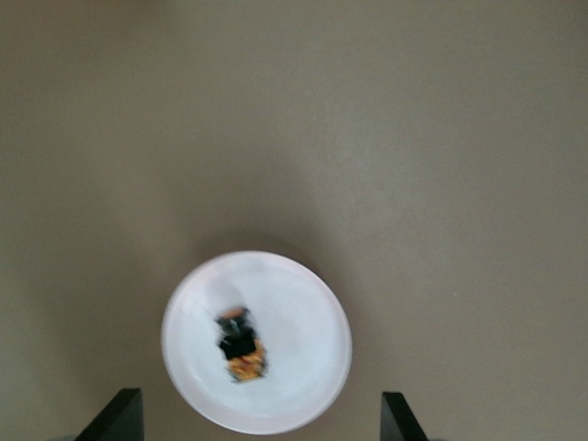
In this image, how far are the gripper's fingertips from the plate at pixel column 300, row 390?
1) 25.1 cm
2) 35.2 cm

1) 25.1 cm

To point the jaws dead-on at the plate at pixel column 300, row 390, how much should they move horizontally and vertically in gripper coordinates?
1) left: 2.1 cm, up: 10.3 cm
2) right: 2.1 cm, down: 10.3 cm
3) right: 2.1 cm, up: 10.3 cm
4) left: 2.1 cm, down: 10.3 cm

2) right: 2.1 cm, down: 10.3 cm

